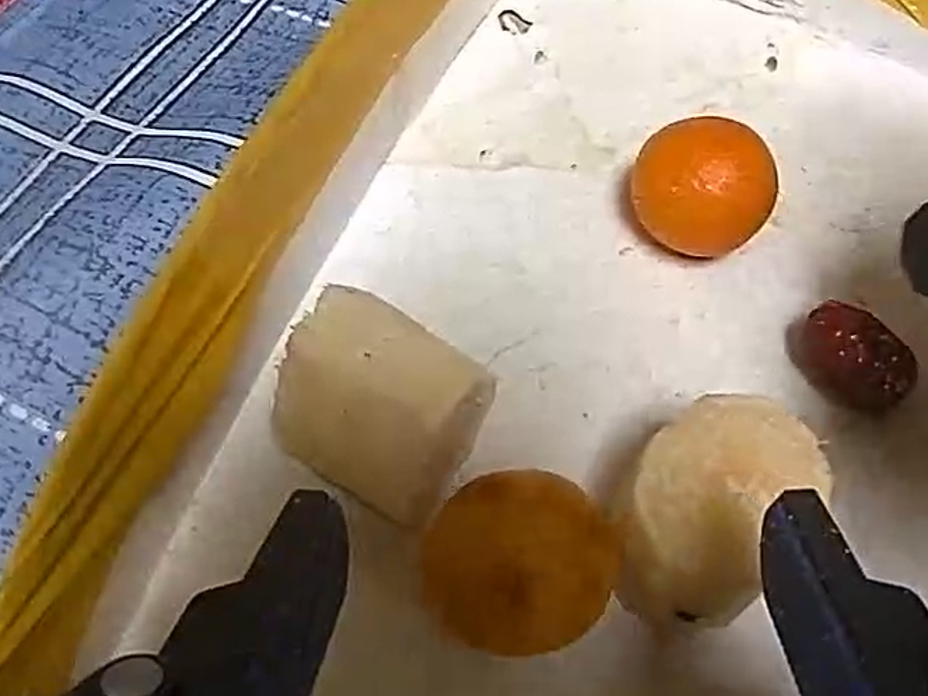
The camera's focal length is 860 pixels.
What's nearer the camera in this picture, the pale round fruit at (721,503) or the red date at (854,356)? Looks like the pale round fruit.
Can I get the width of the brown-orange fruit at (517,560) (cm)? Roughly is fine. The brown-orange fruit at (517,560): about 3 cm.
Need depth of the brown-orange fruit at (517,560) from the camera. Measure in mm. 130 mm from the camera.
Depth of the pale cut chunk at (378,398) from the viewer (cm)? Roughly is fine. The camera is 14 cm from the pale cut chunk at (378,398).
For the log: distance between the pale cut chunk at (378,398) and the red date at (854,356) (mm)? I get 102 mm.
